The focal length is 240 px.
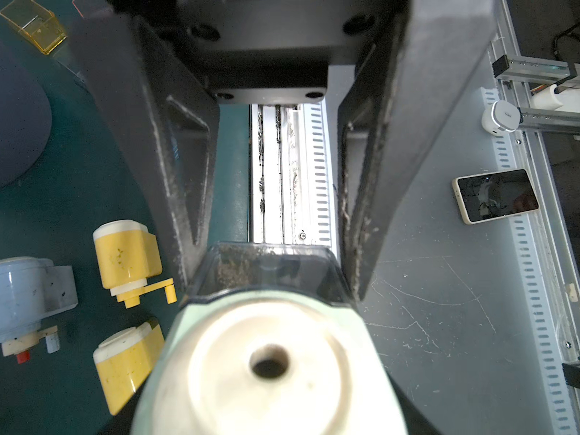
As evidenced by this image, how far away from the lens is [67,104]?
319 millimetres

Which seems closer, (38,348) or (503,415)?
(38,348)

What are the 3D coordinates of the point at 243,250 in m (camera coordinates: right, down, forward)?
(-0.018, 0.011, 0.090)

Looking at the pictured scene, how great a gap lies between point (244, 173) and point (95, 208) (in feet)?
0.69

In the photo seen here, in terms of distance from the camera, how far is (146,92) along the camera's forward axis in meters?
0.06

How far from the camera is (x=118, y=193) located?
0.32 m

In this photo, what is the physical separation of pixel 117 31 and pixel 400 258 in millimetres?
424

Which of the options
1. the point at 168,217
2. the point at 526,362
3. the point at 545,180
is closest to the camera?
the point at 168,217

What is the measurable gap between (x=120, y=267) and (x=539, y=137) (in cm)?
76.1

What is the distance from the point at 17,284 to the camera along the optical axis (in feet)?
0.69

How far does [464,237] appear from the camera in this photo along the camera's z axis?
445 millimetres

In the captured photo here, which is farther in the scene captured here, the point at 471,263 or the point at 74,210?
the point at 471,263

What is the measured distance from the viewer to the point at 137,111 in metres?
0.06

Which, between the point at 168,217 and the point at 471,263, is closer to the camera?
the point at 168,217

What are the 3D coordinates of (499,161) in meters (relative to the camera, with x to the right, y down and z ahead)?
(0.387, -0.100, 0.496)

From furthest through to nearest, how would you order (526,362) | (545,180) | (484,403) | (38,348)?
(545,180), (526,362), (484,403), (38,348)

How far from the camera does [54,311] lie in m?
0.24

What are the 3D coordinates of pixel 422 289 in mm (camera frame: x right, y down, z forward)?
(202, 103, 406)

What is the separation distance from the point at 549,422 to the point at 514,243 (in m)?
0.25

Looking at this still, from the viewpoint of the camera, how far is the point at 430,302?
0.41m

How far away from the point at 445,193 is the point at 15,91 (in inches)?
24.58

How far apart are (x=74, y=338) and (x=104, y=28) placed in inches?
14.35

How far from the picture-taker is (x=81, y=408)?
26.9cm
